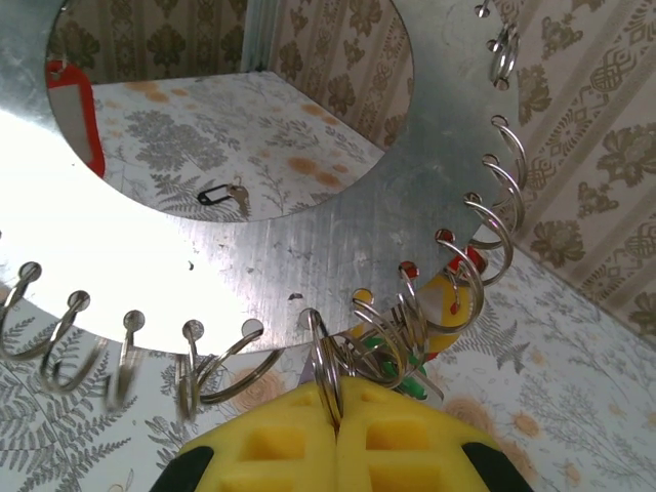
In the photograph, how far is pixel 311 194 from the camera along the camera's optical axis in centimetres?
50.1

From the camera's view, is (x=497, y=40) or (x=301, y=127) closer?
(x=497, y=40)

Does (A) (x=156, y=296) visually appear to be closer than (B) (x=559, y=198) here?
Yes

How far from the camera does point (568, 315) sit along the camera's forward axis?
0.459 metres

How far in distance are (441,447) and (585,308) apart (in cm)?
50.8

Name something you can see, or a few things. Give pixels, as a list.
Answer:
- small split ring (326, 359)

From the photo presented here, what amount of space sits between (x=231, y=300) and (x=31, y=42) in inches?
2.64

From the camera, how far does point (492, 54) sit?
0.089 metres

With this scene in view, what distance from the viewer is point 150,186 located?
43.8 centimetres

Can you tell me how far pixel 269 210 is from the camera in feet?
1.505

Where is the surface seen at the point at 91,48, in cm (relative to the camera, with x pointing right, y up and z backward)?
(-36.6, 30.2, -60.6)

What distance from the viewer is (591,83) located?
0.446 m

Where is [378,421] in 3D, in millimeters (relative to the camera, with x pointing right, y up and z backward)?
(8, -31, -70)

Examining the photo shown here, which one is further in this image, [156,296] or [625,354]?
[625,354]

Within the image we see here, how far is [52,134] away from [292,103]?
64.1 centimetres

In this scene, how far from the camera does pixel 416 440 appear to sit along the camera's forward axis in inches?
2.74

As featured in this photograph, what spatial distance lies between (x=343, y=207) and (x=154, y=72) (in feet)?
2.440

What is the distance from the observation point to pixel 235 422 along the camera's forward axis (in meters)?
0.071
